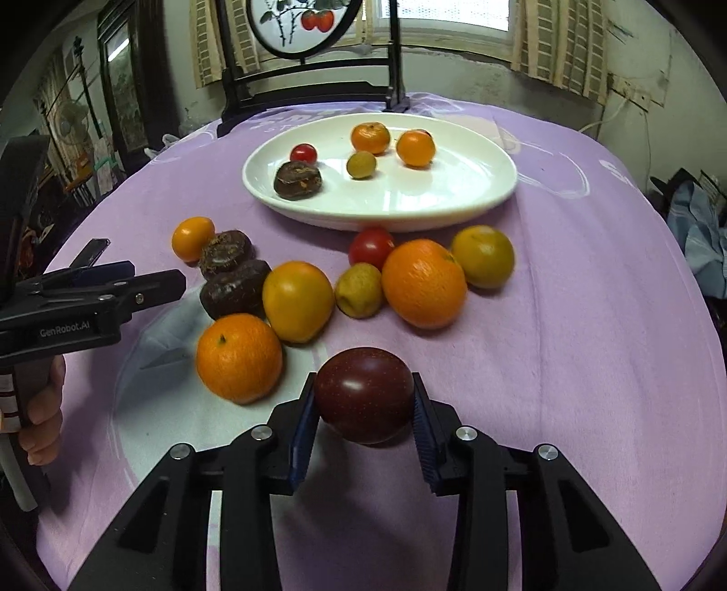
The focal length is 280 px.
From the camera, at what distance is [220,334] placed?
0.382 feet

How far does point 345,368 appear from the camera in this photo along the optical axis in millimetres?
101

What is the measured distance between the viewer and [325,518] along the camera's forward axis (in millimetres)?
95

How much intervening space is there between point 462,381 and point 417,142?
220mm

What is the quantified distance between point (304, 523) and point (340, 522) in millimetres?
16

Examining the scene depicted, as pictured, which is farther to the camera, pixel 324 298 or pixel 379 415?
pixel 324 298

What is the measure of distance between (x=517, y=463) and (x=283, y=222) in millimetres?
220

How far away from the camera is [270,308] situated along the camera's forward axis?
0.432ft

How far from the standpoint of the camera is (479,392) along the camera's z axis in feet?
0.415

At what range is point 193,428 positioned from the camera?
11.9 centimetres

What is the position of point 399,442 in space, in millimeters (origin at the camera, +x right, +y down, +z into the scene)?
(15, 59, 115)

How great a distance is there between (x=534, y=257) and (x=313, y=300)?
0.158 metres

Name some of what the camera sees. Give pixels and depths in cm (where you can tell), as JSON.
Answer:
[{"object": "purple tablecloth", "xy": [567, 341], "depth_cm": 13.5}, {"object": "white plate", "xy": [454, 200]}]

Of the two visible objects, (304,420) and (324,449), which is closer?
(304,420)

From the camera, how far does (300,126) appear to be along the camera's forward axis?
283 millimetres

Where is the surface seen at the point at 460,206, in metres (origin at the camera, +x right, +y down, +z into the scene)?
(0.059, -0.064, 0.156)

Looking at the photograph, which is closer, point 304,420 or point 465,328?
point 304,420

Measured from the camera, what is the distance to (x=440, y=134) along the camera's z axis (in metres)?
0.282
